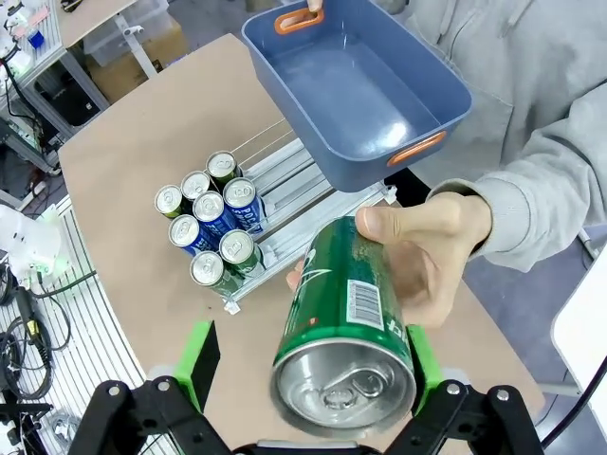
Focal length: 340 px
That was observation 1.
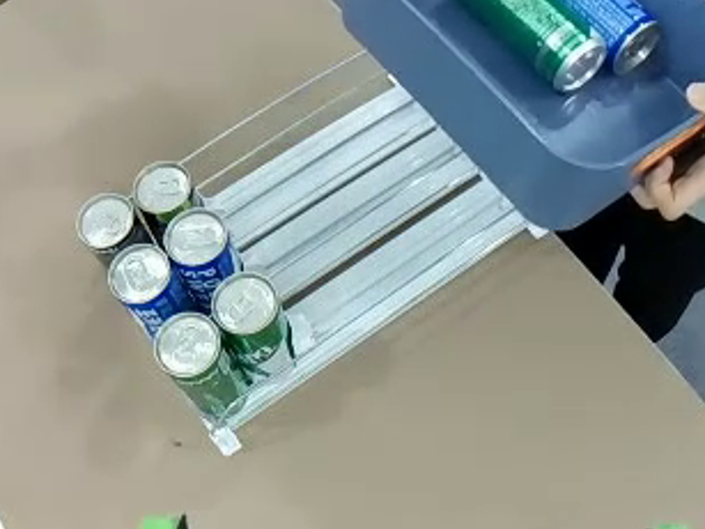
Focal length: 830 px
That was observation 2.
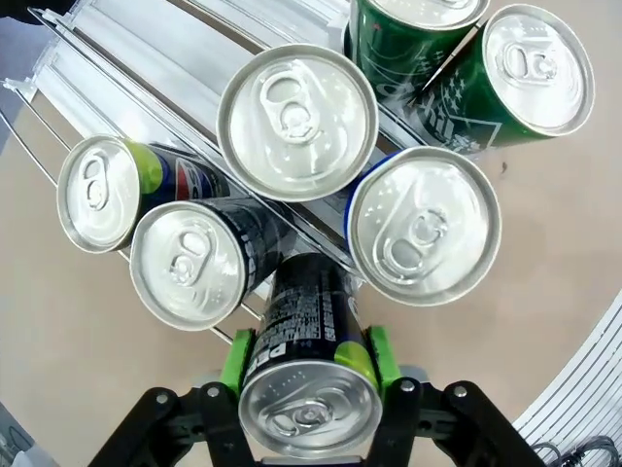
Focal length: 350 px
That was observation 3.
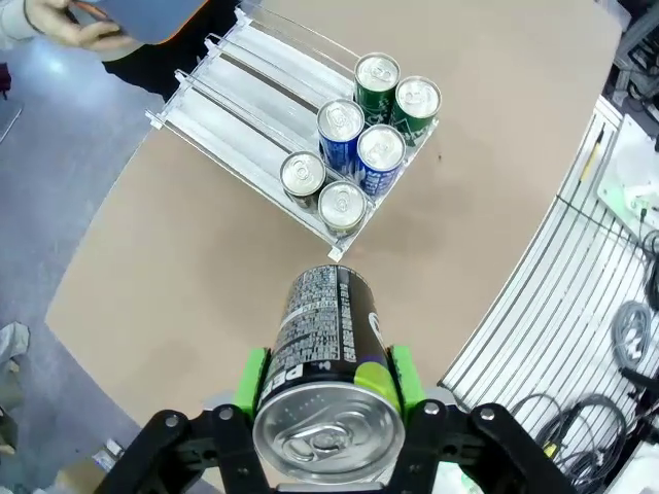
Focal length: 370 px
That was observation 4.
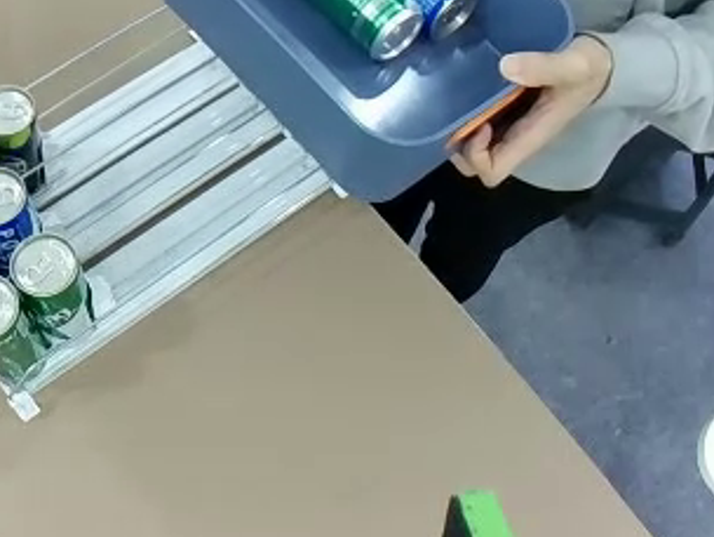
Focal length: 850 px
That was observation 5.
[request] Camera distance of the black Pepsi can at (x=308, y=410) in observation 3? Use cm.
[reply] 10.5cm
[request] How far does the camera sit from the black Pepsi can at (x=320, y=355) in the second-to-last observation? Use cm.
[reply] 11.6cm
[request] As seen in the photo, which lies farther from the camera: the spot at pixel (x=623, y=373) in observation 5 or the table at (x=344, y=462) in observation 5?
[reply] the spot at pixel (x=623, y=373) in observation 5
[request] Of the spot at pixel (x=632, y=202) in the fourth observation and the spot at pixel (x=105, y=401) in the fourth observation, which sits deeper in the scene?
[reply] the spot at pixel (x=105, y=401) in the fourth observation
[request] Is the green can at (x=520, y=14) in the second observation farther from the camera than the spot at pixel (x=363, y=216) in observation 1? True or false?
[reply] true
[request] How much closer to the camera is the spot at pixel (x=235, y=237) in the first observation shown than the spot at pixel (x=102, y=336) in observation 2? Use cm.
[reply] 27.9cm
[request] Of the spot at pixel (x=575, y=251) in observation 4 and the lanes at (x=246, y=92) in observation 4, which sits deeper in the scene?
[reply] the spot at pixel (x=575, y=251) in observation 4
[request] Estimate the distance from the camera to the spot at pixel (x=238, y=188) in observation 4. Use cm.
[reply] 53.1cm
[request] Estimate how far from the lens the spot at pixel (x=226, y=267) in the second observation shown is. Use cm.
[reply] 67.3cm
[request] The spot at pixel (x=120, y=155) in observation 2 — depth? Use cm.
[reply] 86.5cm
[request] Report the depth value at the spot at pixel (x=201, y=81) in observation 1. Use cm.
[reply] 78.3cm
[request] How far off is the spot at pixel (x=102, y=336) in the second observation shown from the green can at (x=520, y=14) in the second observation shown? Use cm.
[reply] 48.5cm
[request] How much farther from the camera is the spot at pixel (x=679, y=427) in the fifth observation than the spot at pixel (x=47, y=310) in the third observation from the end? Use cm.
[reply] 150.4cm
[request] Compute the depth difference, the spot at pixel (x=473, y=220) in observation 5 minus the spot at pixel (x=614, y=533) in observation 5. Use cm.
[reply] 33.0cm
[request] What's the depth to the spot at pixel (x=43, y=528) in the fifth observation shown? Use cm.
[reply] 65.2cm
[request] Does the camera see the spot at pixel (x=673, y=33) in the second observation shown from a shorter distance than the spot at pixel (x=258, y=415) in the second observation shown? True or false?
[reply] true
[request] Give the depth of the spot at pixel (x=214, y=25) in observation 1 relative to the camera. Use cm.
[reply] 207.5cm
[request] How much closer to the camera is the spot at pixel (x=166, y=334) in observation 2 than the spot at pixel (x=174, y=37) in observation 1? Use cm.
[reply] 104.7cm
